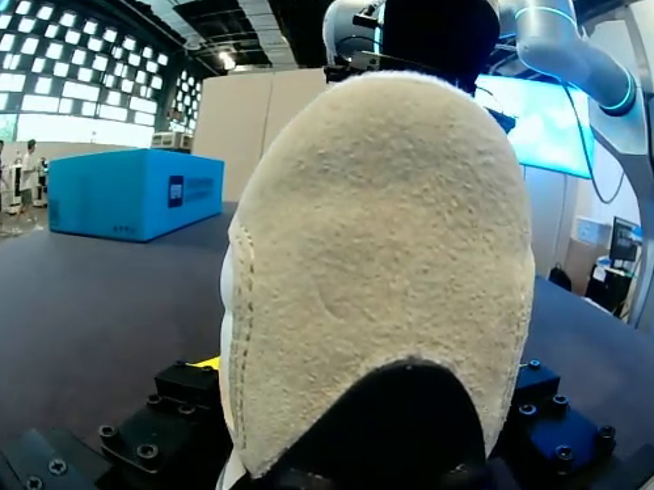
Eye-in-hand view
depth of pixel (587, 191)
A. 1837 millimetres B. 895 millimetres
A.
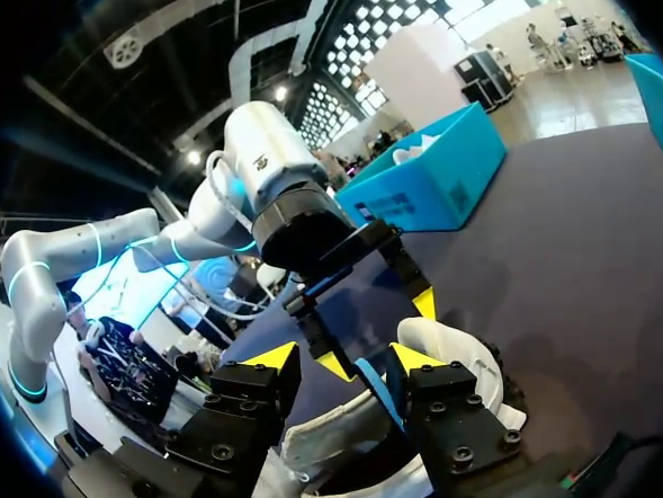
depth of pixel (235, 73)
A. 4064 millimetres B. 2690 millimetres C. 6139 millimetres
A.
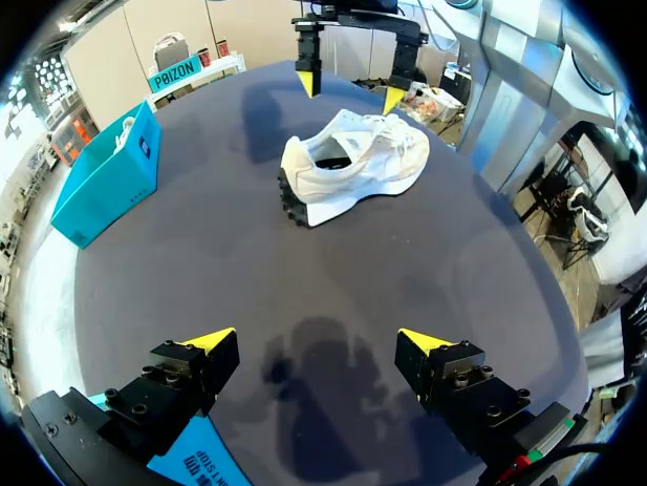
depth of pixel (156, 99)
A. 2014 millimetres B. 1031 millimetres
B.
